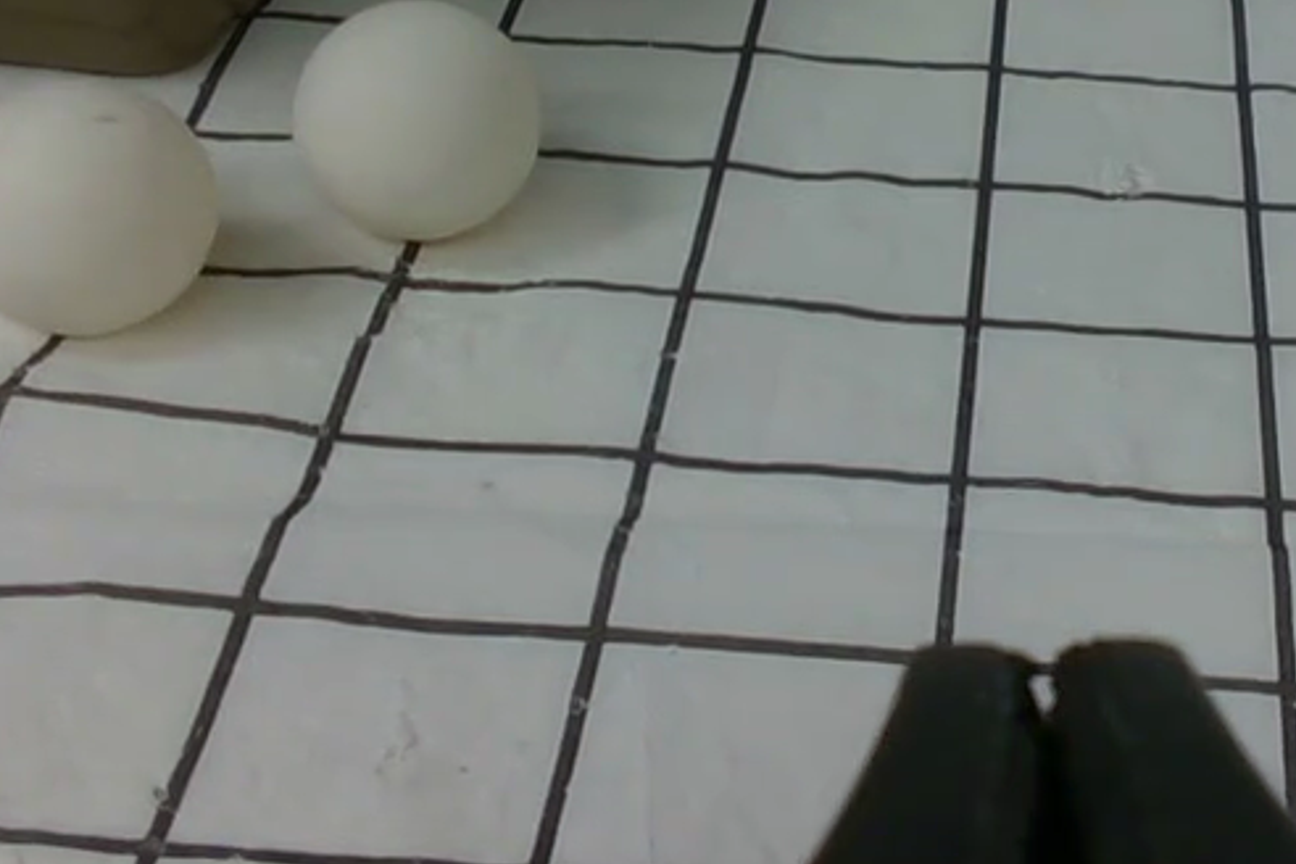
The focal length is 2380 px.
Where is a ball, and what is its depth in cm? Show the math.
Position in the image: (80, 177)
Opposite edges: (80, 82), (80, 335)
Apparent span = 335 − 82 = 253 px
True span ≈ 3.9 cm
Distance = focal length × true span / apparent span = 2380 × 3.9 / 253 = 36.7 cm
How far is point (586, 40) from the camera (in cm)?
46.0
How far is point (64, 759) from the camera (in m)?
0.306
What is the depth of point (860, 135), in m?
0.437
